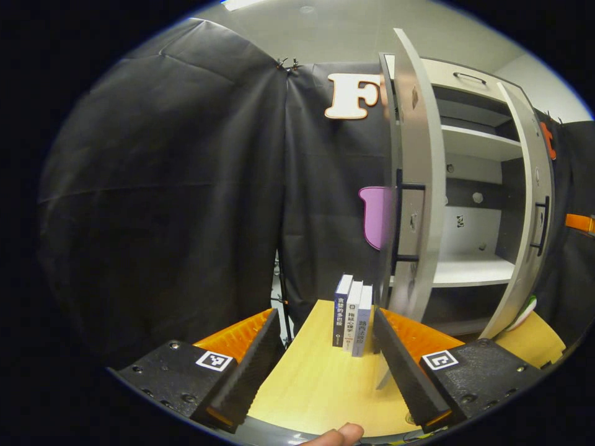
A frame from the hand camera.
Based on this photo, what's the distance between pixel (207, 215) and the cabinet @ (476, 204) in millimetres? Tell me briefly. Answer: Around 896 mm, point to point.
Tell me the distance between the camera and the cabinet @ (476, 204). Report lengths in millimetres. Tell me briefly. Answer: 510 mm, roughly.
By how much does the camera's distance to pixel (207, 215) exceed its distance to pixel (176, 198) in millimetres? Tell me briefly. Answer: By about 81 mm.
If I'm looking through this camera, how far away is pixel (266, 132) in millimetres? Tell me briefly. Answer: Around 664 mm.
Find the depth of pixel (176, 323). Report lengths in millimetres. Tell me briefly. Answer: Approximately 368 mm.
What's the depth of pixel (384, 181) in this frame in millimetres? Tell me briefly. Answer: 687 mm or so.
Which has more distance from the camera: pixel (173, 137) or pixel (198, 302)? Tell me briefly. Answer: Pixel (198, 302) is the more distant one.
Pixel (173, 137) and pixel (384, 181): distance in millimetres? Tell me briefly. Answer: Just about 712 mm.
